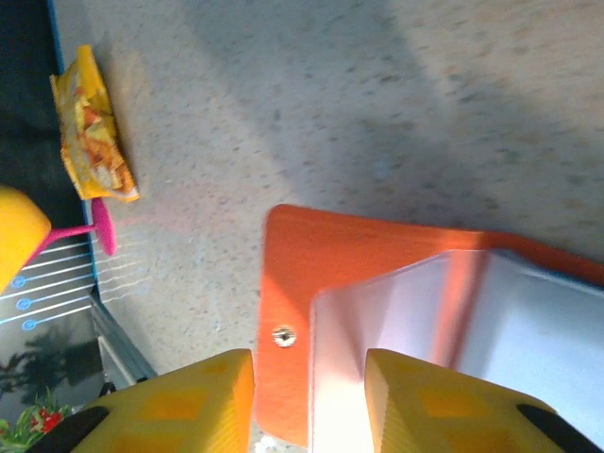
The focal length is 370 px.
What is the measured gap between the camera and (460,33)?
0.11 meters

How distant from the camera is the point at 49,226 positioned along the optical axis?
0.387ft

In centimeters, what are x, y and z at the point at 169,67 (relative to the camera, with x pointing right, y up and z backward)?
(-9.0, 10.9, -24.6)

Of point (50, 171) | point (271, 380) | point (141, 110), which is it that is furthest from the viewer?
point (50, 171)

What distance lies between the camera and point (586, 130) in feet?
0.31

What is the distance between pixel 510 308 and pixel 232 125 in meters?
0.16

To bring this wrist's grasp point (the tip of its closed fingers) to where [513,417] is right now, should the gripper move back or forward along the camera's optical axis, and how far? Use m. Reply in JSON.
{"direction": "back", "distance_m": 0.034}

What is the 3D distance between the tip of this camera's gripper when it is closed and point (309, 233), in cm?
4.5

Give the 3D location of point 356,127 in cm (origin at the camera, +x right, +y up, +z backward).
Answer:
(2.1, 4.1, -14.6)

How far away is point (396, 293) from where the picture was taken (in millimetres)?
116

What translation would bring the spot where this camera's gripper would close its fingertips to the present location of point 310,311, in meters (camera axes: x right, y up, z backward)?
(0.001, 0.006, -0.037)

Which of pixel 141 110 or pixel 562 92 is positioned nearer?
pixel 562 92

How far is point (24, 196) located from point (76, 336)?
595 millimetres

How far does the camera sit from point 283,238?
127 millimetres

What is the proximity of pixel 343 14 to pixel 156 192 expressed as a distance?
0.22 metres

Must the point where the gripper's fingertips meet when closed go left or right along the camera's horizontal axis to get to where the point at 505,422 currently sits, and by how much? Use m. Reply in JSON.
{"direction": "right", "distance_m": 0.031}

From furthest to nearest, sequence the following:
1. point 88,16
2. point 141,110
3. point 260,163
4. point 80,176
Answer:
point 80,176 > point 88,16 > point 141,110 > point 260,163

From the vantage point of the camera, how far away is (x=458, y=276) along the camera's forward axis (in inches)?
4.60

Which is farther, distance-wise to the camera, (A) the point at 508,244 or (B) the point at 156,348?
(B) the point at 156,348

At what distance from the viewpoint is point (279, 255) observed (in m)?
0.13

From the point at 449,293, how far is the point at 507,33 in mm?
78

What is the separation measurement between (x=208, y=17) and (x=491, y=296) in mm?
198

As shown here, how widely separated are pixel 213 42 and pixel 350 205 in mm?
126

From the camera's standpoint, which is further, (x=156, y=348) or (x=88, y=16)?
(x=156, y=348)

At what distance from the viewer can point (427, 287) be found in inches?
4.67

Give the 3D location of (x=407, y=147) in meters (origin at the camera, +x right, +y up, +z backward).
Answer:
(0.037, 0.030, -0.132)

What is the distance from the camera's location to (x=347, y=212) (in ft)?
0.52
